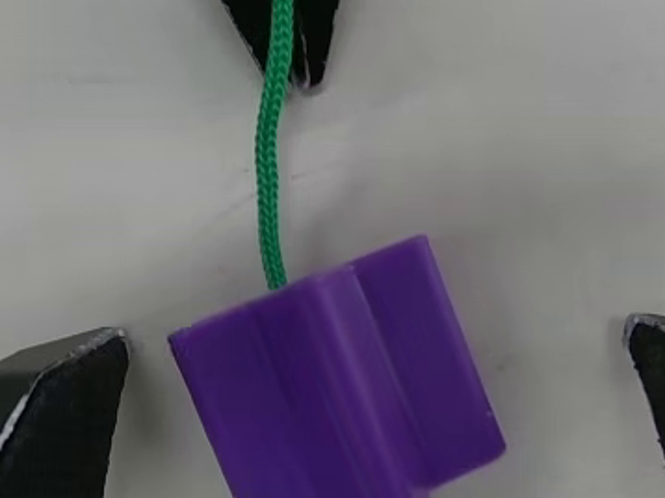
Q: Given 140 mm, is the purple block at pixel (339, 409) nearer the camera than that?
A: yes
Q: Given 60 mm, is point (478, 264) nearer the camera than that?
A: no
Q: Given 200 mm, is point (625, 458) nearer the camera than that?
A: yes
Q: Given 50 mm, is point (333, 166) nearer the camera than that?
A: no
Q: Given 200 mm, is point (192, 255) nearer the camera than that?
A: yes
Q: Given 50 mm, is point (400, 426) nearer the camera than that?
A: no
